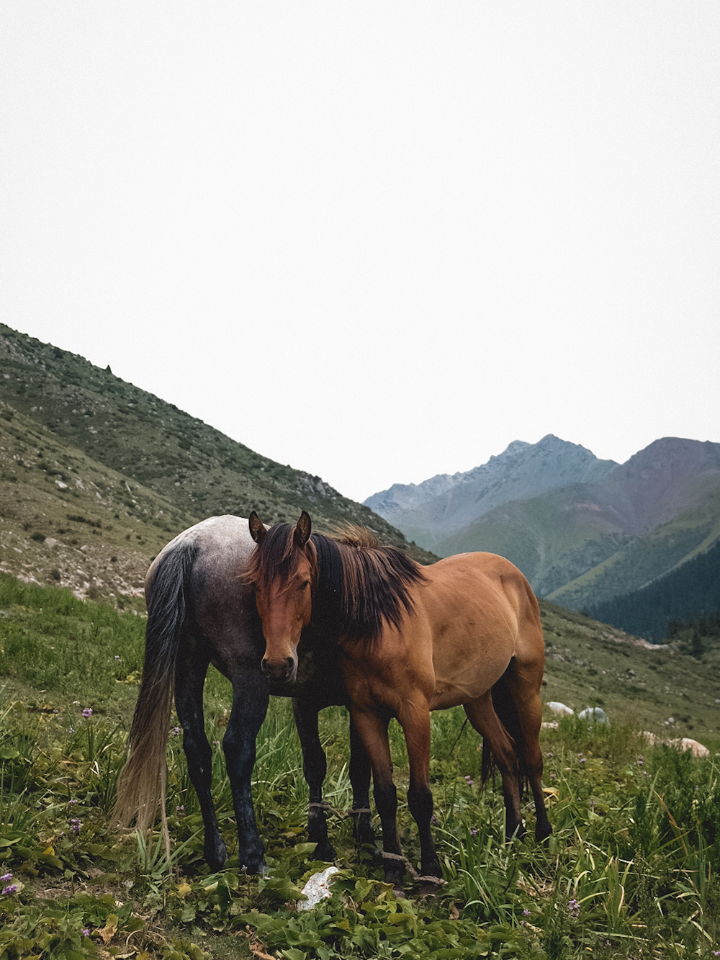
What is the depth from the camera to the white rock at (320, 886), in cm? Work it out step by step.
Edges: (298, 901), (338, 871)
Actual size across the line of sight ≈ 30.1 cm
Size in pixels = √((338 − 298)² + (901 − 871)²) = 50 px
Focal length ≈ 590 px
Depth = focal length × actual size / size in pixels = 590 × 30.1 / 50 = 355.2 cm
